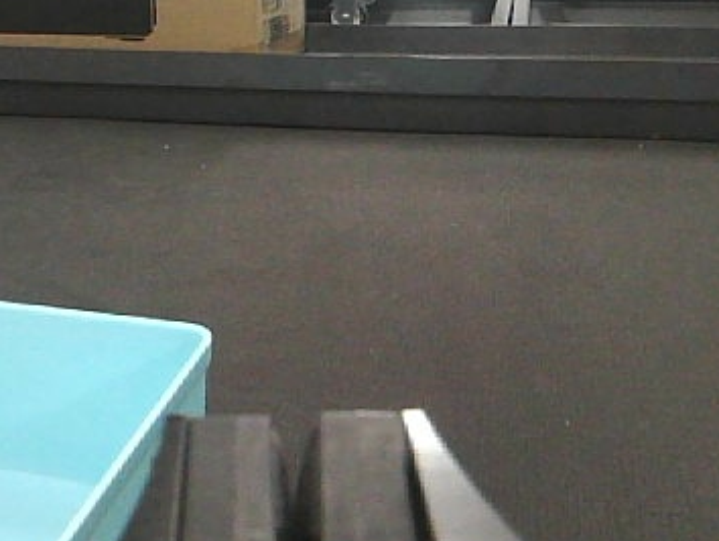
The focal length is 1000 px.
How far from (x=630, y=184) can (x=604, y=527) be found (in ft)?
1.408

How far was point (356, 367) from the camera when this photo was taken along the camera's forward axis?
627mm

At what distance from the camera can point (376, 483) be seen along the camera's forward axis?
0.336 ft

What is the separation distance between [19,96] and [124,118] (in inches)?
4.77

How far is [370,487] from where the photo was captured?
0.333ft

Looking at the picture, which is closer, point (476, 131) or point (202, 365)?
point (202, 365)

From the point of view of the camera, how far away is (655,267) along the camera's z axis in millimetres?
736

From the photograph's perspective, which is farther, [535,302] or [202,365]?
[535,302]

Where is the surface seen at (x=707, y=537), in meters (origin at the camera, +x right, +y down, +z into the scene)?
(0.163, 0.125, 0.499)

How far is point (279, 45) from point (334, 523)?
40.74 inches

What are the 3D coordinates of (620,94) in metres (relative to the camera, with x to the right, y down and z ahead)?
(0.246, -0.167, 0.967)

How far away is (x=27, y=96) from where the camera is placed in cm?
105.2

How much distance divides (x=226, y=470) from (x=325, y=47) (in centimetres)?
110.5

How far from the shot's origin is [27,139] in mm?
1002

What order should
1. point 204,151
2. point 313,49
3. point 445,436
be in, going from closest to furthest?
point 445,436 < point 204,151 < point 313,49

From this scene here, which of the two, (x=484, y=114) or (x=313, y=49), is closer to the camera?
(x=484, y=114)

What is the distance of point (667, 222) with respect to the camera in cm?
80.1

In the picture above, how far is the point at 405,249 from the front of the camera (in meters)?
0.775

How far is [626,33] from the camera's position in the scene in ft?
3.923

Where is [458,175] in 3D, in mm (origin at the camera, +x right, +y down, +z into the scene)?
(88, -85, 902)

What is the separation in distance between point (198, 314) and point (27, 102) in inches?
19.37

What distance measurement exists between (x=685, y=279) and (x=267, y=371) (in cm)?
30.6

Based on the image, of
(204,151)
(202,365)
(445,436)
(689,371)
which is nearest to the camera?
(202,365)
